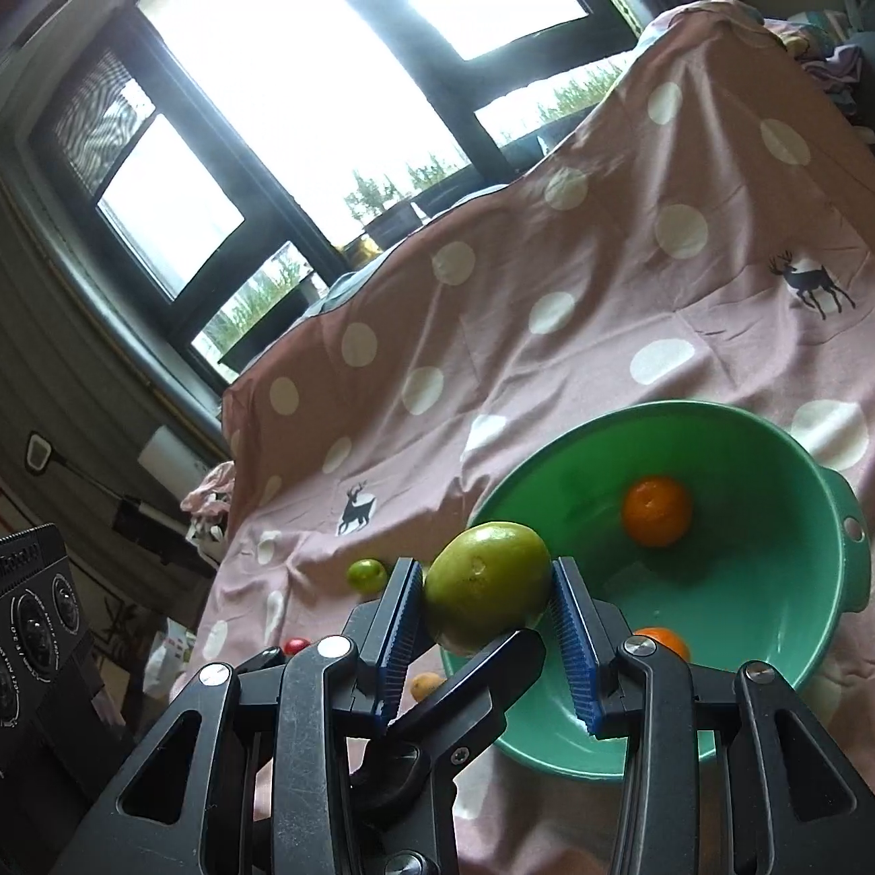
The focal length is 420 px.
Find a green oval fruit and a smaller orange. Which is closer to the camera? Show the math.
Green oval fruit: at (489, 581), depth ≈ 10.3 cm
Smaller orange: at (657, 505), depth ≈ 23.1 cm
Comparison: 10.3 < 23.1
Closer to the camera: green oval fruit
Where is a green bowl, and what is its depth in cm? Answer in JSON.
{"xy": [766, 569], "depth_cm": 19.2}
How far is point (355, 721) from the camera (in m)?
0.07
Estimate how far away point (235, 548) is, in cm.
63.4
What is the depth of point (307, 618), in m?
0.41
